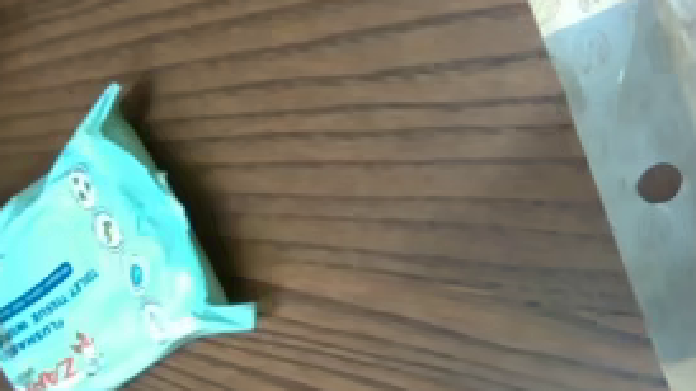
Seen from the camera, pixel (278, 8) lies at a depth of 21.7 centimeters.
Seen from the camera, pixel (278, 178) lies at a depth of 23.0 centimeters.
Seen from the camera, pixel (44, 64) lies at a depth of 26.8 centimeters.
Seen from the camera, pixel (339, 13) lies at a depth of 20.8 centimeters.
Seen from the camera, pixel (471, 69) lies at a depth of 19.4 centimeters.
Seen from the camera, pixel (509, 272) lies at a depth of 20.1 centimeters.
